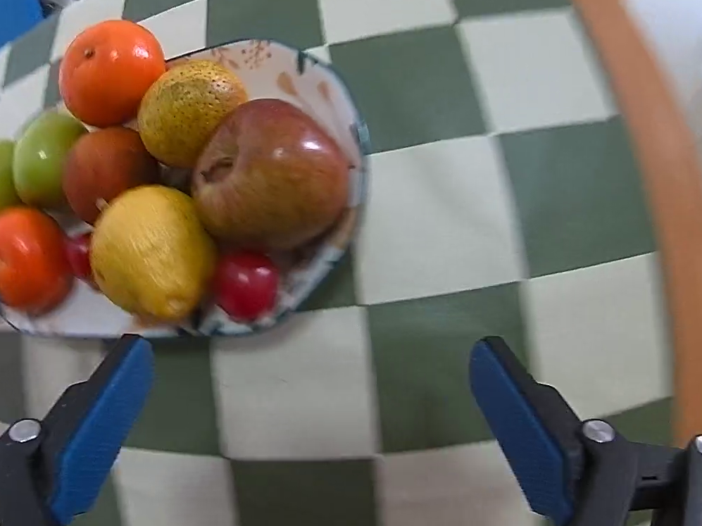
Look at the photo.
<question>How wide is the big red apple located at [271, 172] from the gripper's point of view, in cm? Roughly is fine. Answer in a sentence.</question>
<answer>The big red apple located at [271, 172] has a width of 6 cm.</answer>
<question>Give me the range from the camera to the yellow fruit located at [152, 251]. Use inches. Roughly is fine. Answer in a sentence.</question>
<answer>In camera coordinates, the yellow fruit located at [152, 251] has a depth of 6 in.</answer>
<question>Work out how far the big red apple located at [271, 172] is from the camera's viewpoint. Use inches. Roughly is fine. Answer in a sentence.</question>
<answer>The big red apple located at [271, 172] is at a depth of 6 in.</answer>
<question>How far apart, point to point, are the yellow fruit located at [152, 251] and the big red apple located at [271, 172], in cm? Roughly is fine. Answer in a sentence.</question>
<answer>distance from the yellow fruit located at [152, 251] to the big red apple located at [271, 172] is roughly 5 cm</answer>
